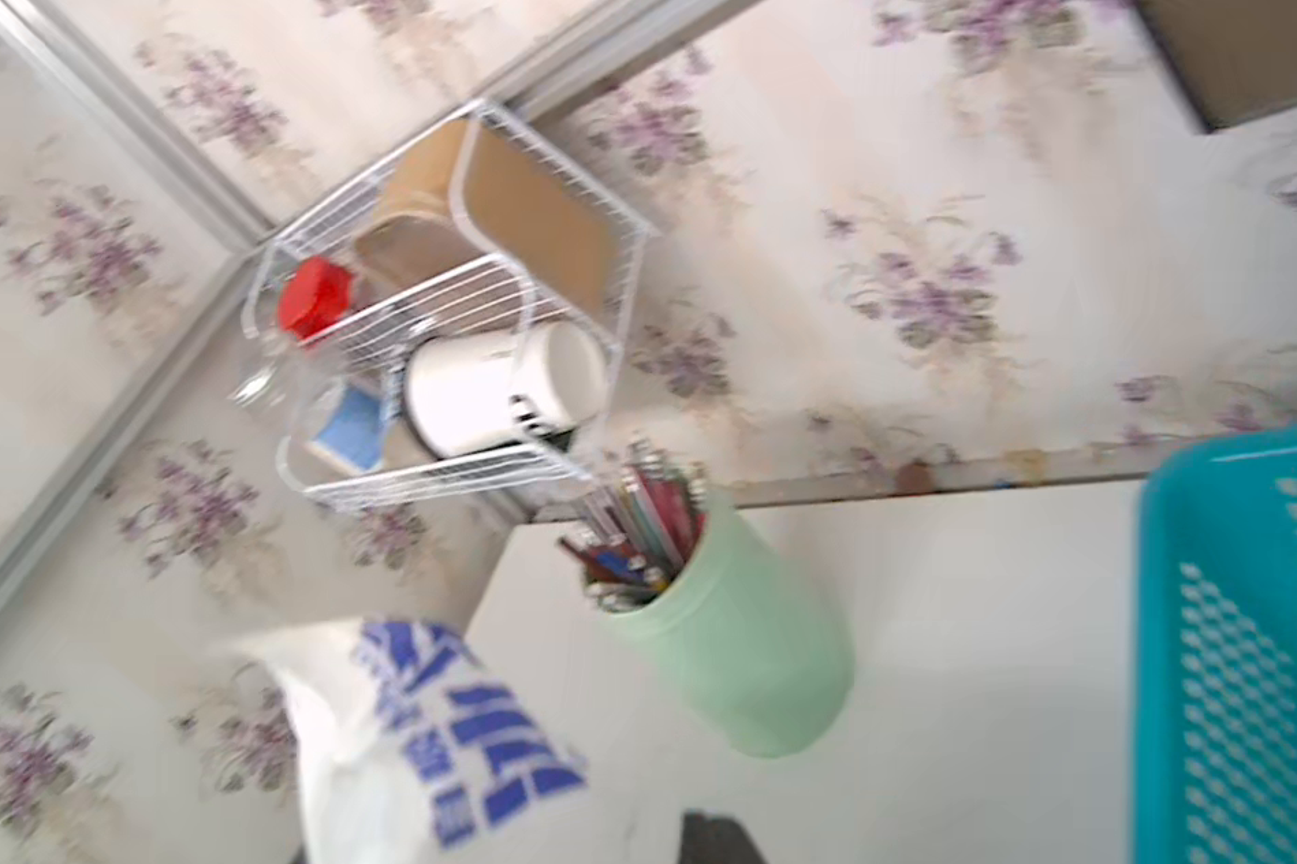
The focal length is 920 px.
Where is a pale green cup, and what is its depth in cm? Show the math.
Pixel: (745, 640)
Edge pixels: (686, 701), (804, 577)
Size in the image = √((804 - 686)² + (701 - 577)²) = 171 px
True size ≈ 10.3 cm
Distance from the camera = focal length · true size / size in the image = 920 · 10.3 / 171 = 55.4 cm
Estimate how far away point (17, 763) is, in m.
0.72
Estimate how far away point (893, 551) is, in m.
0.64
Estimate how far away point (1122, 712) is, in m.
0.47
